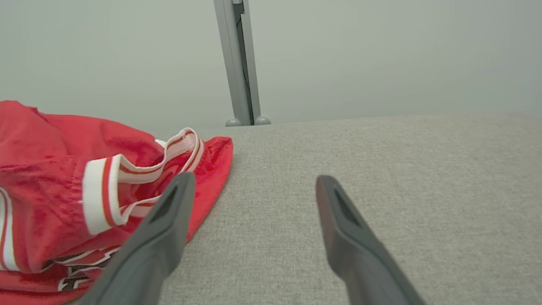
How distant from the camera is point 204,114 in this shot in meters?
0.724

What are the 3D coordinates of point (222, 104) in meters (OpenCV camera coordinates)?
(-0.112, -0.110, 0.708)

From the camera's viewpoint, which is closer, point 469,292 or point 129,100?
point 469,292

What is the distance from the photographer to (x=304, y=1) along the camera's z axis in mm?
589

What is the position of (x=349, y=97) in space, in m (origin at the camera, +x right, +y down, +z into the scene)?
(0.170, -0.119, 0.680)

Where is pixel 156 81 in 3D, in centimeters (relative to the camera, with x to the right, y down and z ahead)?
(-25.6, -16.0, 68.9)

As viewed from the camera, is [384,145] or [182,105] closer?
[384,145]

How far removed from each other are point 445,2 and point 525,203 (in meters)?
0.462

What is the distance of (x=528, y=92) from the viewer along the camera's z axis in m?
0.640

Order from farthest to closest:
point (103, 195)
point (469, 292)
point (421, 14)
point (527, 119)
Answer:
point (421, 14)
point (527, 119)
point (469, 292)
point (103, 195)

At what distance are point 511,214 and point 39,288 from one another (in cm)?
34.3

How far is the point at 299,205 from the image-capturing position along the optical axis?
26.4 centimetres

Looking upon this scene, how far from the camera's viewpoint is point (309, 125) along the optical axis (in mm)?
415

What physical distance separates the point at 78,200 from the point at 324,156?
0.236m

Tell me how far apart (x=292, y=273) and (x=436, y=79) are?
0.591 m

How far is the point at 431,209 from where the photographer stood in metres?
0.249

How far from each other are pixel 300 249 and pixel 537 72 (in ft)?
2.235

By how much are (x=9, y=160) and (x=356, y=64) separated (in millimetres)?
606

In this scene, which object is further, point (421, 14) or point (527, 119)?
point (421, 14)

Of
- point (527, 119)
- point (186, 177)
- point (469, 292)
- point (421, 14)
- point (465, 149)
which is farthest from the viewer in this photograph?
point (421, 14)

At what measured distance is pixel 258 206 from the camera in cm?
26.7

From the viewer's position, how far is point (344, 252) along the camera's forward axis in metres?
0.081

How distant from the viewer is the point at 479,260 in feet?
0.673
